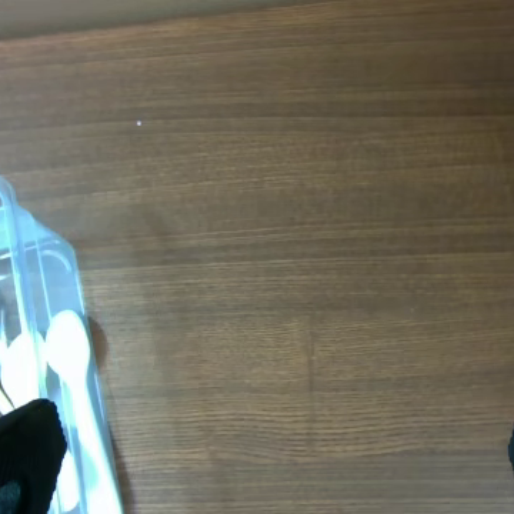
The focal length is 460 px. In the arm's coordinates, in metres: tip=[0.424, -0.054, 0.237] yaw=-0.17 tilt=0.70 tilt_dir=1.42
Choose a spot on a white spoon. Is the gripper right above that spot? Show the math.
White spoon: at (66, 337)
Spot straight below the gripper: (293, 397)
Gap right in the image ≈ -0.171 m
Gap up in the image ≈ 0.042 m
Image right, in the arm's axes = (cos(yaw), sin(yaw)) = (cos(-0.17), sin(-0.17)) = (0.986, -0.169)
Image up, in the arm's axes = (-sin(yaw), cos(yaw)) = (0.169, 0.986)
Move = gap right × image right + gap up × image up = -0.171 × (0.986, -0.169) + 0.042 × (0.169, 0.986) = (-0.162, 0.070) m
Target = tip + move = (0.424, -0.054) + (-0.162, 0.070) = (0.262, 0.016) m
Length of the move = √((-0.162)² + 0.070²) = 0.176 m
Lined up (within 0.02 m)? 0.176 ≥ 0.02, so no
